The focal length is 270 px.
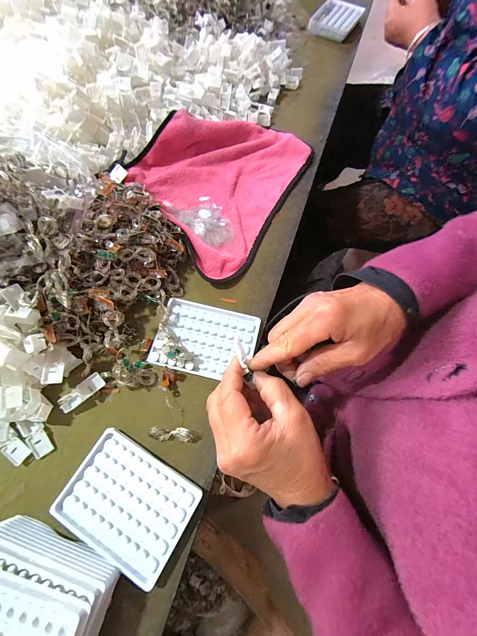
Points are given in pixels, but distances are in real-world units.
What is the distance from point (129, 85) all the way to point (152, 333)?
1.390 feet

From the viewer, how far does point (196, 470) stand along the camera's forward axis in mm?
308

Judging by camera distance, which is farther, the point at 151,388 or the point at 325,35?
the point at 325,35

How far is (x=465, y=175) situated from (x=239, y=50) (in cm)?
53.6

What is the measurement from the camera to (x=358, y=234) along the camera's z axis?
28.53 inches

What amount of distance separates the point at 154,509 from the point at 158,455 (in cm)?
5.1

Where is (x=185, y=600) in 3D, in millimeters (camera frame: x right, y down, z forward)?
(-131, 703, 680)

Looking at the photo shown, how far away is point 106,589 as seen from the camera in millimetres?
238

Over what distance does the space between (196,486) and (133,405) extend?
11.8cm

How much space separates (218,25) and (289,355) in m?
0.680

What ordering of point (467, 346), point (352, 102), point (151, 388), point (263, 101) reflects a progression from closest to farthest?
point (467, 346) < point (151, 388) < point (263, 101) < point (352, 102)

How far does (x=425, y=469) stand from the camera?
0.627 feet

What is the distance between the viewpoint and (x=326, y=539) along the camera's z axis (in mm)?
198

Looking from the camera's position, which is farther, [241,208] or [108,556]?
[241,208]

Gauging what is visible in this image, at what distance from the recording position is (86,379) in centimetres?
32.4

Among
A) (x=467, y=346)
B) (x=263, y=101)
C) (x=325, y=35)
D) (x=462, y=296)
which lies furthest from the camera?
(x=325, y=35)

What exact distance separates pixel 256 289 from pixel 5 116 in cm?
45.6

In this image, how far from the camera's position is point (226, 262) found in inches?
15.90

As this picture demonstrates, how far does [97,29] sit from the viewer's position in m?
0.486

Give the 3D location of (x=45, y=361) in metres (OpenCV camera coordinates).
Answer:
(-0.217, 0.049, 0.309)

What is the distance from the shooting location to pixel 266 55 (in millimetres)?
553

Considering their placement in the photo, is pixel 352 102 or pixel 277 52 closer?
pixel 277 52

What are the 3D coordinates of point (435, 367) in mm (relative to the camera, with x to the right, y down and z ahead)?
(164, 41, 228)
